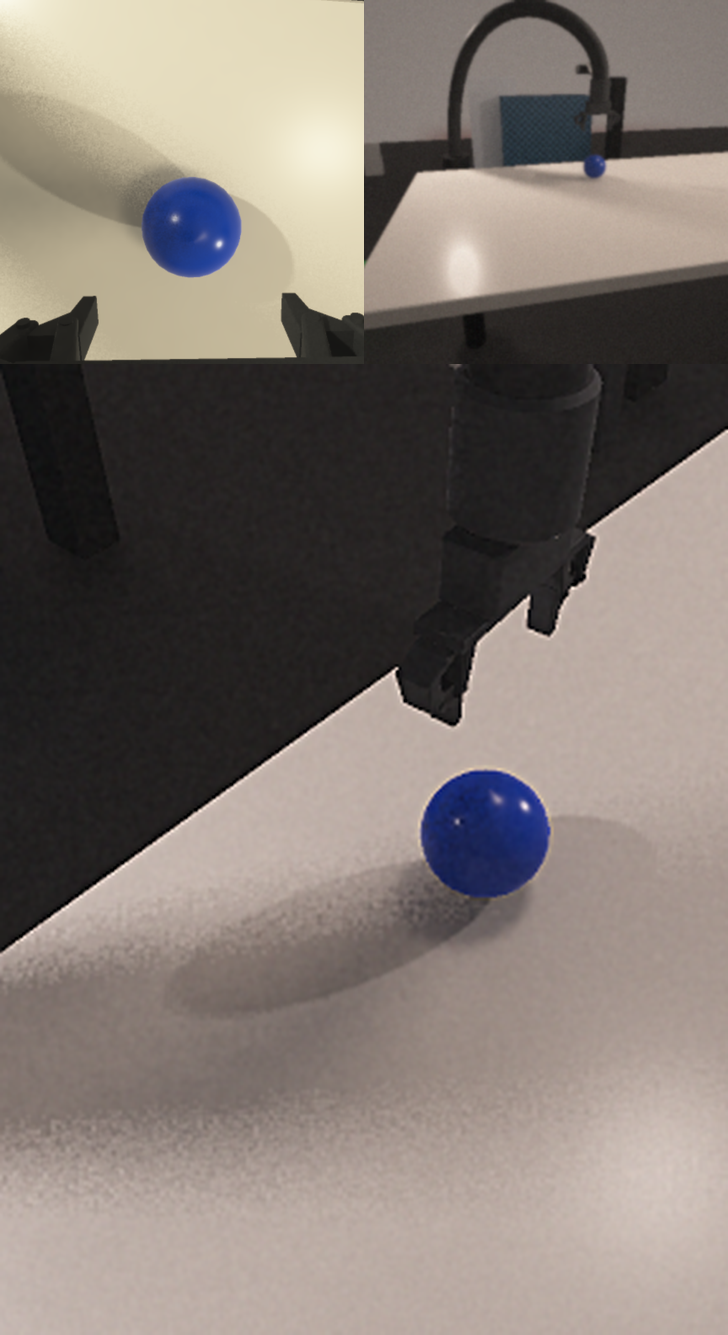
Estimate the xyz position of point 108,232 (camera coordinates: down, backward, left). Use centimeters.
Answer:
(3.9, -29.6, 5.7)

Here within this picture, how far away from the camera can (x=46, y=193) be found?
0.291 m

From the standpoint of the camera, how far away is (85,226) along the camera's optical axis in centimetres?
29.6

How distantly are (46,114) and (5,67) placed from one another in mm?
43

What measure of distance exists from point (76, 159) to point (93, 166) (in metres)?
0.013

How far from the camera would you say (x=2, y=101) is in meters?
0.279

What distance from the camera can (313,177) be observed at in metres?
0.285

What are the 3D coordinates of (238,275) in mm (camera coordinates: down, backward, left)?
(73, -301, -44)

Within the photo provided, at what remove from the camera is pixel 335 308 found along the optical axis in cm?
30.5

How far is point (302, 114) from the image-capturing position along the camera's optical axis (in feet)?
0.906

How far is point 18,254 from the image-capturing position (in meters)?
0.301

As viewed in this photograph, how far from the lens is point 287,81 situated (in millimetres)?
272

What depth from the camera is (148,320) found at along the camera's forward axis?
310 mm

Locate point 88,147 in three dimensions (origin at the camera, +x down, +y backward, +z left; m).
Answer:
(-0.025, -0.284, 0.069)
